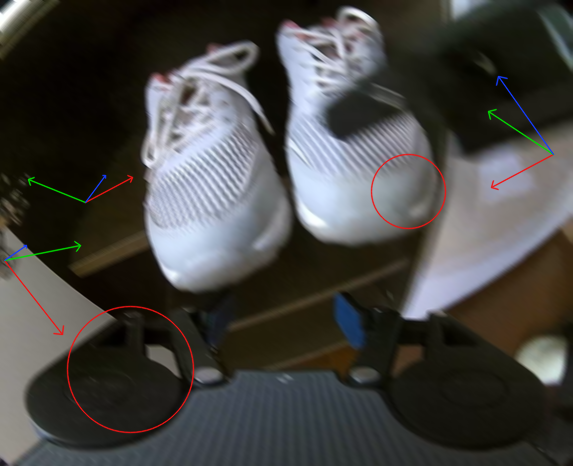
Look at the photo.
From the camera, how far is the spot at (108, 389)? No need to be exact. 46 mm.
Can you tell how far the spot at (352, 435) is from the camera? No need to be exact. 43 mm.
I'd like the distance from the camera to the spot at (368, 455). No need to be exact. 37 mm.
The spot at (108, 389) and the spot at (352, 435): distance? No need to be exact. 59 mm.
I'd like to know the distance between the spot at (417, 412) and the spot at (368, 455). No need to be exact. 15 mm.
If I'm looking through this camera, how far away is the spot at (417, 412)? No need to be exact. 44 mm.
